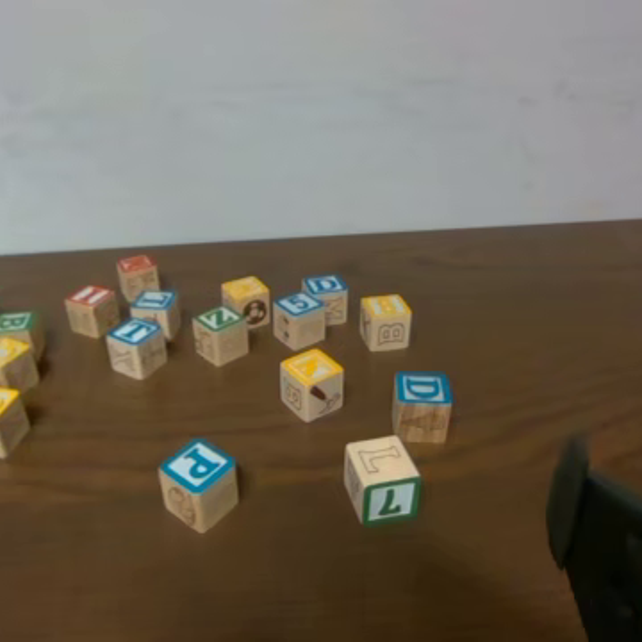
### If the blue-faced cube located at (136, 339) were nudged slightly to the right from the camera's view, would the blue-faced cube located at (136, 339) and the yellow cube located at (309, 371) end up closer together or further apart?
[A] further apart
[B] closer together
B

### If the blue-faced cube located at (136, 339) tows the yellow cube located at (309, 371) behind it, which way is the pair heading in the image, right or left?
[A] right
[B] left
B

